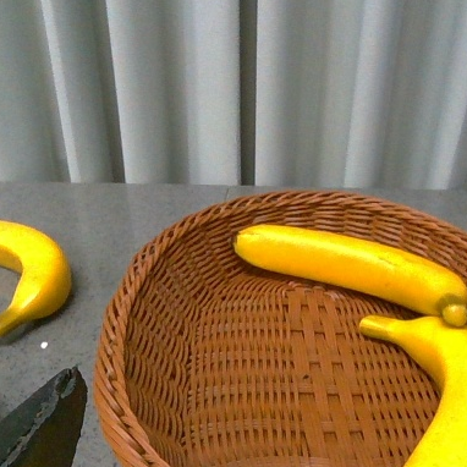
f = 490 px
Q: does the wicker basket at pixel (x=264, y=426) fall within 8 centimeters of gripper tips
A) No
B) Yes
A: A
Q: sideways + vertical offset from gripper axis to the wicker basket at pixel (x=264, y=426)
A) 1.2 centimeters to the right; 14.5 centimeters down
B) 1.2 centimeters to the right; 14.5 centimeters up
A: A
